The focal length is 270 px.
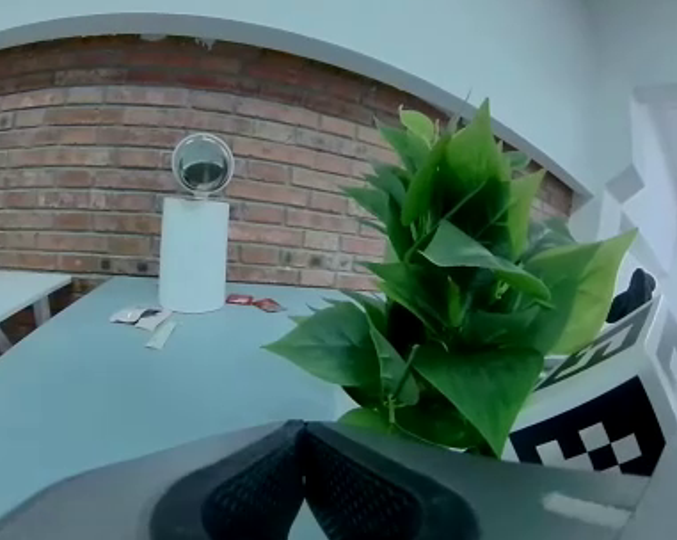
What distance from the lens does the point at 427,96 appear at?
0.769m

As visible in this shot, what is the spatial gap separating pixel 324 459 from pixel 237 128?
75.8 centimetres

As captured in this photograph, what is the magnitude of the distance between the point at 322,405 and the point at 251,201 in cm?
57.9

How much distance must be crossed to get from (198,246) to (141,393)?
29.2 centimetres

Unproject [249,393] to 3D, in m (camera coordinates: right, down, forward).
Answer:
(-0.097, 0.138, 0.268)

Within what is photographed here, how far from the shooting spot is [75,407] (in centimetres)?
16.3

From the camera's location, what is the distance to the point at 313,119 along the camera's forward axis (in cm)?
71.5

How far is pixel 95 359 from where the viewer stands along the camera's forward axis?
9.50 inches

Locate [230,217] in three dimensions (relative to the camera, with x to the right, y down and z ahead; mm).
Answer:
(-286, -145, 677)

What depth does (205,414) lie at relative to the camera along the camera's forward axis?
218 millimetres

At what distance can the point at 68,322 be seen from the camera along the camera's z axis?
0.978 feet

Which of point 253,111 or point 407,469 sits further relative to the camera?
point 253,111

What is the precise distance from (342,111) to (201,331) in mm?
708

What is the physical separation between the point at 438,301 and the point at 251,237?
2.115ft

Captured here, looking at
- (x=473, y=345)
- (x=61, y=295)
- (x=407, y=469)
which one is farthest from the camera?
(x=61, y=295)

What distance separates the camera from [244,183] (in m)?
0.676

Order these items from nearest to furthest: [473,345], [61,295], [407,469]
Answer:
[407,469]
[473,345]
[61,295]

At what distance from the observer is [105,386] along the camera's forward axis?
0.207 m

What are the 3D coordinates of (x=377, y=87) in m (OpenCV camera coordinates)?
(0.134, -0.566, 0.766)

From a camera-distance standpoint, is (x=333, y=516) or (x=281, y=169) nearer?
(x=333, y=516)

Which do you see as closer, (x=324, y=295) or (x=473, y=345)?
(x=473, y=345)

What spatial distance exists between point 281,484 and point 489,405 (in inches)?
4.49

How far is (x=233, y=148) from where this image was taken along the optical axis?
64.7 cm
